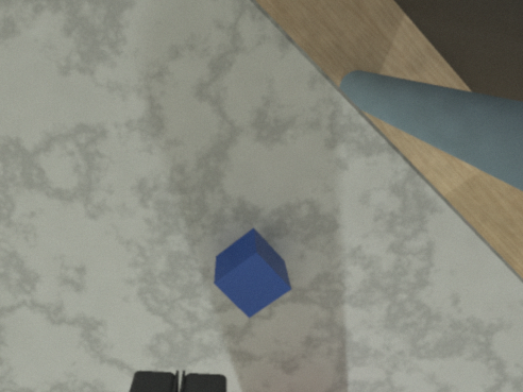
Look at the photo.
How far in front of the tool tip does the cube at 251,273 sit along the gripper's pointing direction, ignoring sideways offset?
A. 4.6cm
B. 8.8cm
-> B. 8.8cm
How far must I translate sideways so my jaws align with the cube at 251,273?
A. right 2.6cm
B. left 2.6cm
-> A. right 2.6cm
